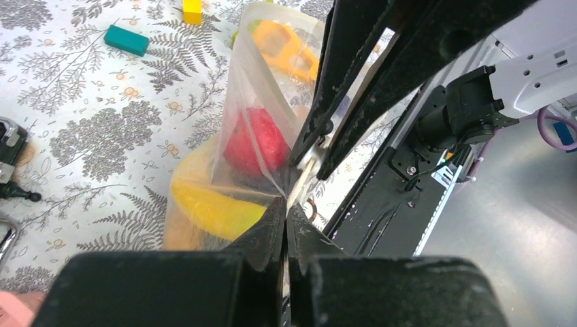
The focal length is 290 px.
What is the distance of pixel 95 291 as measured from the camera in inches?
1.23

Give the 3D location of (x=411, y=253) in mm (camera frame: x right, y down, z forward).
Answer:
(183, 131, 438)

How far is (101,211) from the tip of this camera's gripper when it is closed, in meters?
0.300

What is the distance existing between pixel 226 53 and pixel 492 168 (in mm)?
503

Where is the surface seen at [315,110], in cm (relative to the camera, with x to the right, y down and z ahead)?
(1.0, -2.2, 11.5)

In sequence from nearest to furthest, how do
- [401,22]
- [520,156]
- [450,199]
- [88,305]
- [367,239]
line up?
[88,305] < [401,22] < [367,239] < [450,199] < [520,156]

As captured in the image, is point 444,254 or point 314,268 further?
point 444,254

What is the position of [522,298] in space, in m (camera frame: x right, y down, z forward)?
(0.381, 0.214, 0.473)

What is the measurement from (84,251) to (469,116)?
0.496 metres

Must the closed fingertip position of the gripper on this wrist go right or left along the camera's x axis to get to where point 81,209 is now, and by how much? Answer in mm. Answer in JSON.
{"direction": "left", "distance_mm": 243}

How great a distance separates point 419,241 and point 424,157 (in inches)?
5.27

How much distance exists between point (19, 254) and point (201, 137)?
237 mm

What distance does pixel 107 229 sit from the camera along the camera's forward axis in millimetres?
344

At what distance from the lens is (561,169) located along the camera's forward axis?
56.8cm

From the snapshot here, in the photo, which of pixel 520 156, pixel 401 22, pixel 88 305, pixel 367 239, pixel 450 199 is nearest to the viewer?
pixel 88 305

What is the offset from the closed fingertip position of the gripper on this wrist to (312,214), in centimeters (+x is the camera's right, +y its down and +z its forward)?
(3.4, 4.9, 26.3)

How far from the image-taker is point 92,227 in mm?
340

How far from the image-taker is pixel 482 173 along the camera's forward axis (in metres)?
0.515

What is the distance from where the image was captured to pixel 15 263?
0.313 meters

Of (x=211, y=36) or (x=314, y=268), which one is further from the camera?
(x=211, y=36)

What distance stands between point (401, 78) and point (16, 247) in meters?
0.419

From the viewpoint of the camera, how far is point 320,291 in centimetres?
3.3

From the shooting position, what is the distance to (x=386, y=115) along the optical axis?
1.620 feet

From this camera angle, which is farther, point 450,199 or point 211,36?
point 450,199

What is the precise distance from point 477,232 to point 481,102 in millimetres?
235

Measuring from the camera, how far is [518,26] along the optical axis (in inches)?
22.77

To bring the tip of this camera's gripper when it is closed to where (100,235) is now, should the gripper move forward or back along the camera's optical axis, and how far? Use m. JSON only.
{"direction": "forward", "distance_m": 0.191}
